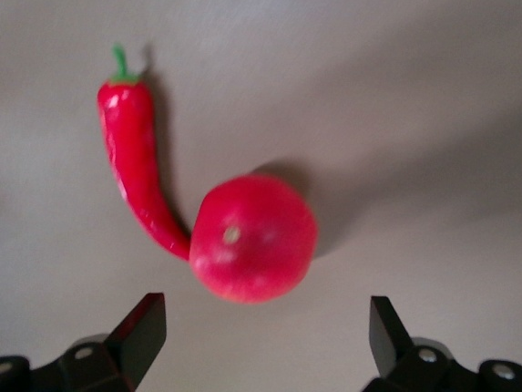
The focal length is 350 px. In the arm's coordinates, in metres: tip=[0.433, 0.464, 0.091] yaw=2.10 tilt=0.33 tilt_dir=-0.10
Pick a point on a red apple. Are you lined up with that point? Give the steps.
Red apple: pixel (256, 228)
Spot straight below the gripper: (285, 260)
Error right in the picture ≈ -0.015 m
Error up in the picture ≈ 0.020 m
Picture right, in the arm's axes = (cos(yaw), sin(yaw)) = (cos(2.10), sin(2.10)) = (-0.505, 0.863)
Picture up, in the arm's axes = (-sin(yaw), cos(yaw)) = (-0.863, -0.505)
Move = error right · picture right + error up · picture up = -0.015 · (-0.505, 0.863) + 0.020 · (-0.863, -0.505) = (-0.010, -0.023) m
Target = tip + move = (0.433, 0.464) + (-0.010, -0.023) = (0.423, 0.441) m
Distance to move = √((-0.010)² + (-0.023)²) = 0.025 m
Lined up (within 0.02 m)? 0.025 ≥ 0.02, so no
